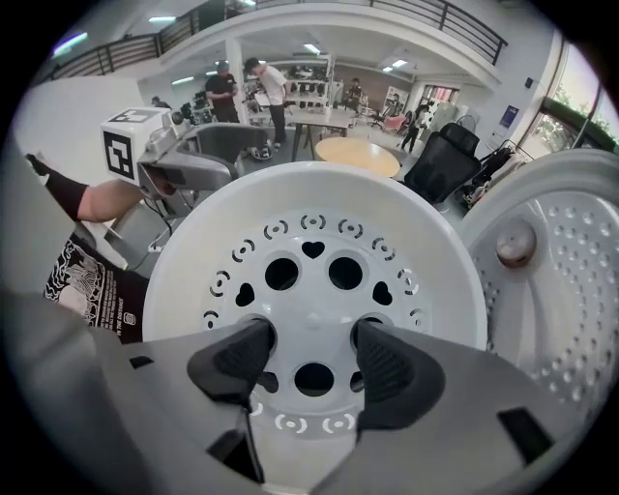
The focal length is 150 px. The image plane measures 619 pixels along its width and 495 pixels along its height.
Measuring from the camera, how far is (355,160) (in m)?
0.90

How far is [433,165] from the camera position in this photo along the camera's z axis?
0.99 m

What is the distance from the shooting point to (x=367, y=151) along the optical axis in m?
1.01

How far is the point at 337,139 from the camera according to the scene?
1.10 metres

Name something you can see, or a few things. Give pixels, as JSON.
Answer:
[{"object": "steamer tray", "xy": [314, 302]}]

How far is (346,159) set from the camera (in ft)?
2.96

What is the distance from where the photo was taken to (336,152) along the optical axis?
95.5cm

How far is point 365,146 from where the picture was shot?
42.04 inches

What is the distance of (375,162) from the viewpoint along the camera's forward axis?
90.6cm
